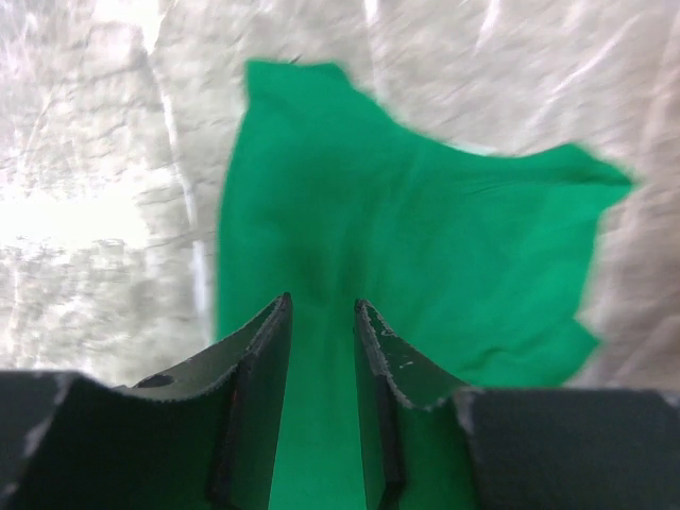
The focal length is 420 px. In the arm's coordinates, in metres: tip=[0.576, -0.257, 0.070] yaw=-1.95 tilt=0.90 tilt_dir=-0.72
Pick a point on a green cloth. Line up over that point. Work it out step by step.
Green cloth: pixel (347, 206)
Where the gripper would land: (288, 291)
Gap right in the picture ≈ 0.028 m
Gap up in the picture ≈ 0.039 m
Picture right, in the arm's axes = (cos(yaw), sin(yaw)) = (cos(-1.95), sin(-1.95)) = (-0.370, -0.929)
Picture up, in the arm's axes = (-sin(yaw), cos(yaw)) = (0.929, -0.370)
Move = gap right × picture right + gap up × picture up = 0.028 × (-0.370, -0.929) + 0.039 × (0.929, -0.370) = (0.026, -0.040) m
New position = tip + move = (0.576, -0.257) + (0.026, -0.040) = (0.602, -0.297) m
Distance to move = √(0.026² + (-0.040)²) = 0.048 m
Lined up already (within 0.02 m)? 0.048 ≥ 0.02, so no
